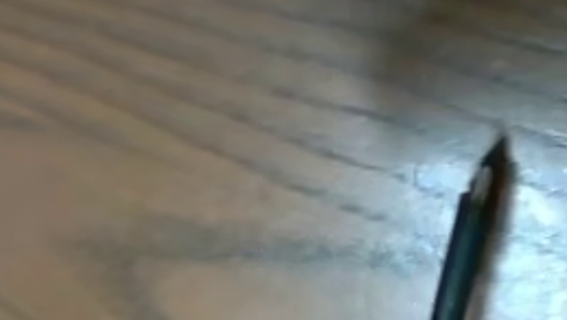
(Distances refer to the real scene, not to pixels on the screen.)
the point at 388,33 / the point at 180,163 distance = 63 millimeters
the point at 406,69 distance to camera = 131 millimeters
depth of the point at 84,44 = 171 millimeters
